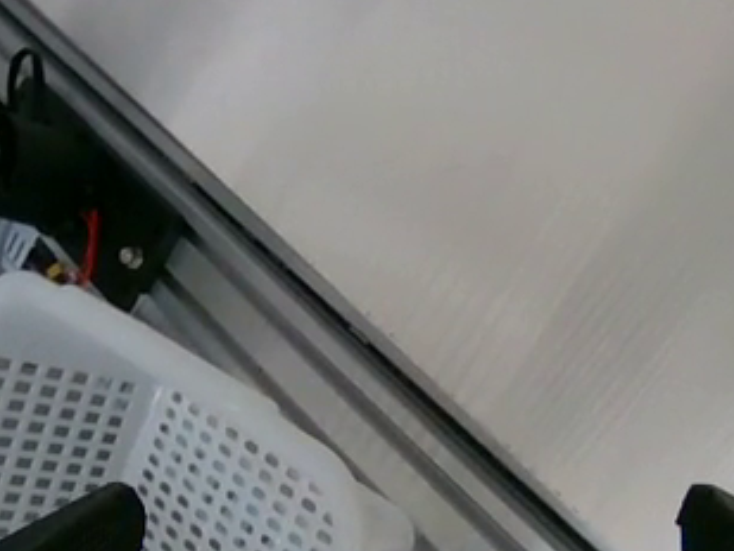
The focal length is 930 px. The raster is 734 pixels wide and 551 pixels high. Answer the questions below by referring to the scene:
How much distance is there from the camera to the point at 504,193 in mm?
435

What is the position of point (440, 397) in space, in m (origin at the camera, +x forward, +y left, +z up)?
(0.437, -0.035, -0.058)

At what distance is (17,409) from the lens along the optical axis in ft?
1.604

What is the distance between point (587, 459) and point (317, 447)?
0.394 feet

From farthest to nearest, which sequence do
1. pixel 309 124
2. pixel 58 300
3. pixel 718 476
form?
pixel 309 124 → pixel 58 300 → pixel 718 476

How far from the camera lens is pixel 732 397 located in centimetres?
35.6

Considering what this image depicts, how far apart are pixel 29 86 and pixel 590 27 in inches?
15.40

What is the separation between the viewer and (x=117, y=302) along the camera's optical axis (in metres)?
0.570

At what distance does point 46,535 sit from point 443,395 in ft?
1.093

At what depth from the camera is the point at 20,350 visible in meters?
0.475

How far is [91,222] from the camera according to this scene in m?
0.580

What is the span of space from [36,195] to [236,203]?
0.382ft

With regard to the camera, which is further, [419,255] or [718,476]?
[419,255]

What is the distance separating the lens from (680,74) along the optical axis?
1.291 feet

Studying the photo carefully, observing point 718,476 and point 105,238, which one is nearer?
point 718,476

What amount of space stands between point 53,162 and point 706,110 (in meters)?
0.364

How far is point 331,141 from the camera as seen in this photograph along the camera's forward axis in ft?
1.653

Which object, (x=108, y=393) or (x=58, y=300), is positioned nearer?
(x=58, y=300)

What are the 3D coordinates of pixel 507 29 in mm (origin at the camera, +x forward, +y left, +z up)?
(450, -66, 115)

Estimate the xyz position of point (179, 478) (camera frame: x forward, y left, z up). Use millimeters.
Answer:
(517, 104, -113)

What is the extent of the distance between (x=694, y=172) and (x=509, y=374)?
0.117 metres

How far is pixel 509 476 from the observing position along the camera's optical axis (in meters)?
0.412

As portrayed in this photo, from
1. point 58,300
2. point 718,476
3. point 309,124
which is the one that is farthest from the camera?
point 309,124
